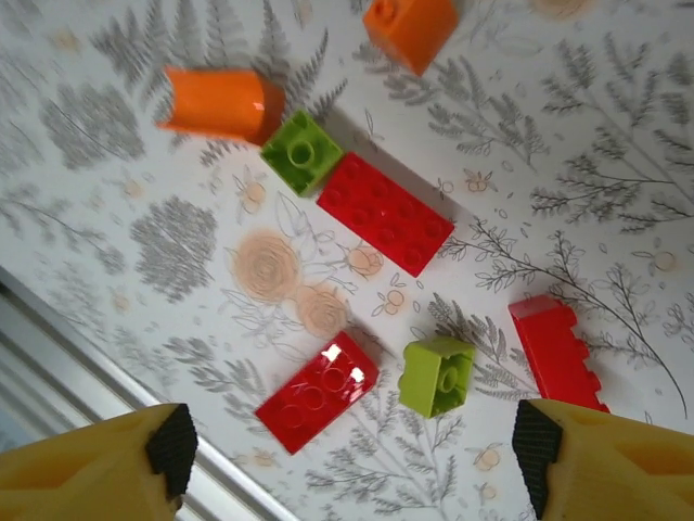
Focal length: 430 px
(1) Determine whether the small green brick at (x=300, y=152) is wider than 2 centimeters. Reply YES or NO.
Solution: YES.
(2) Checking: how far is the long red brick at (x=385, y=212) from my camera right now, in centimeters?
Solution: About 21 centimeters from the camera.
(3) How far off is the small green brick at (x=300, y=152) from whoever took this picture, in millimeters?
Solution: The depth is 211 millimeters.
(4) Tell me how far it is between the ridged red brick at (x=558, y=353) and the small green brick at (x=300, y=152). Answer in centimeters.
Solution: Best guess: 15 centimeters.
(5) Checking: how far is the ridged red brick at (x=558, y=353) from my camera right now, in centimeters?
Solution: Its depth is about 18 centimeters.
